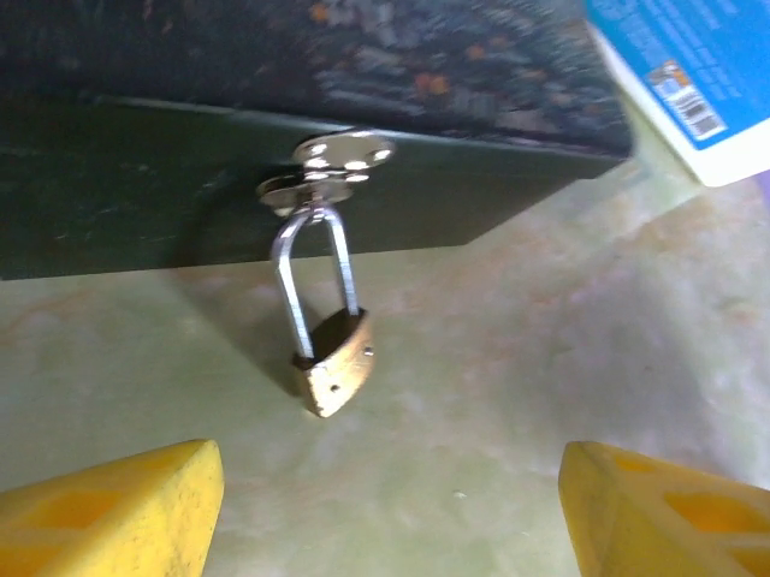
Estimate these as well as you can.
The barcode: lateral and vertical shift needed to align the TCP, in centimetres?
23.0 to the right; 2.1 up
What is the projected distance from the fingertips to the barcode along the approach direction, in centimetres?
32.6
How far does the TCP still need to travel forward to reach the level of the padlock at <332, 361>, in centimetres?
4.5
